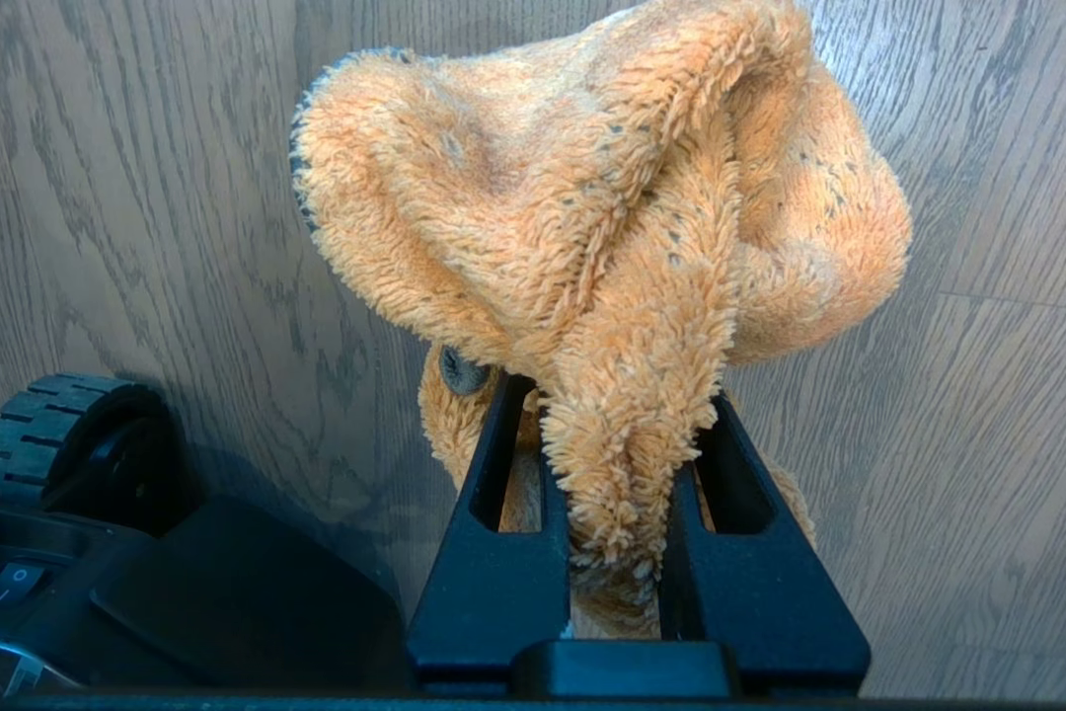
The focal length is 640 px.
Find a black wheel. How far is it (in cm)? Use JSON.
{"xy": [48, 431], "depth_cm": 38.4}
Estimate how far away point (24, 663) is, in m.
0.265
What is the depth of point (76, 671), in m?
0.272
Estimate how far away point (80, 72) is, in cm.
38.5
